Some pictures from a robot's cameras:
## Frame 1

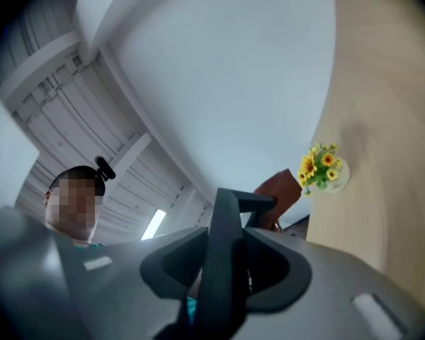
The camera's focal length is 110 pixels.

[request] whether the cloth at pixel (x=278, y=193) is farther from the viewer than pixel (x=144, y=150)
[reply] no
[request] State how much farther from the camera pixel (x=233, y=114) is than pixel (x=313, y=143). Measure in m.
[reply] 0.230
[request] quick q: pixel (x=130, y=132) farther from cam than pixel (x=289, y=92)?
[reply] yes
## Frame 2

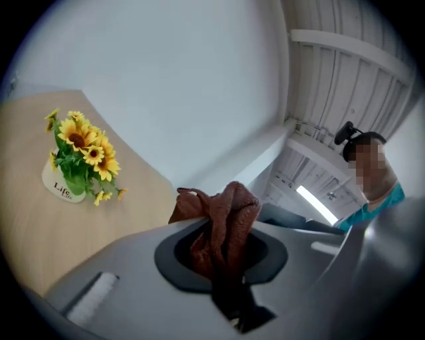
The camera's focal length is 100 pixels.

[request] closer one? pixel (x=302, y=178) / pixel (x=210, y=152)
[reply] pixel (x=210, y=152)
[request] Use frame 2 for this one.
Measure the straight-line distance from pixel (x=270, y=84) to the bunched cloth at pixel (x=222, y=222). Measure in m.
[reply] 1.455
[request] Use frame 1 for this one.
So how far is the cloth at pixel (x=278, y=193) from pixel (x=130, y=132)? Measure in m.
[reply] 1.987
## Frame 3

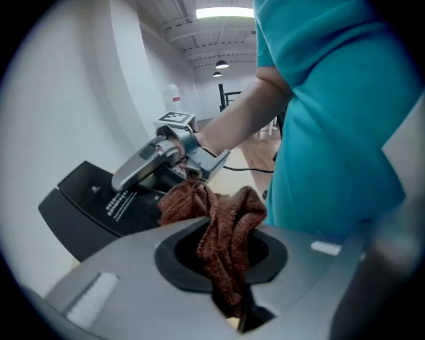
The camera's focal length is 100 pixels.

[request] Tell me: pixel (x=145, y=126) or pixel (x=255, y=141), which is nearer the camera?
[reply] pixel (x=145, y=126)
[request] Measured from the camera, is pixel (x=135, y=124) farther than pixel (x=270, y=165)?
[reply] no
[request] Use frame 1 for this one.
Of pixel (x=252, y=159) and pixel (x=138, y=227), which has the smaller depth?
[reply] pixel (x=252, y=159)
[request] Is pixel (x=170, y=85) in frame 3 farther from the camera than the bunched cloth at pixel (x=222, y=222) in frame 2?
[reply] yes
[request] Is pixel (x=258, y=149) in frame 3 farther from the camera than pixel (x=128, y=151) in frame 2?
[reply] yes
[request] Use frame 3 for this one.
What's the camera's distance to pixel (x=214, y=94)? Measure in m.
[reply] 4.235
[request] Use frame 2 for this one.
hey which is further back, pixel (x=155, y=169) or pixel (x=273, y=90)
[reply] pixel (x=273, y=90)
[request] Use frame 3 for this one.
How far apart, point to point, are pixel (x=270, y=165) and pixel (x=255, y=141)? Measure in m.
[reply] 1.038
